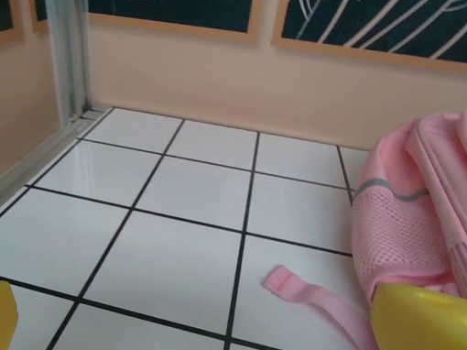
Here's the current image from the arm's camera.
Q1. Work out how far the gripper fingertips are from the pink strap @ x=283, y=282. Tell me briefly.
A1. From the fingertips, the distance to the pink strap @ x=283, y=282 comes to 18.7 centimeters.

